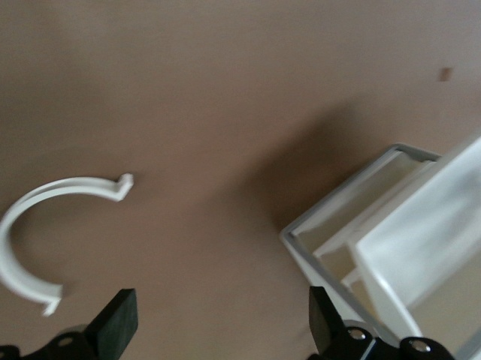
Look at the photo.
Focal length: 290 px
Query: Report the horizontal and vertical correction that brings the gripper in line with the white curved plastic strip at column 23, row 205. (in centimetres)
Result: You'd go 22.1 cm left and 2.7 cm up.
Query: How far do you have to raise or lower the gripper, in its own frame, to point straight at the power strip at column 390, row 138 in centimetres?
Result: No power strip in view, so I can't say.
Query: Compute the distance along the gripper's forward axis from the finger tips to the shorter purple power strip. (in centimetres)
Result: There isn't a shorter purple power strip in this view.
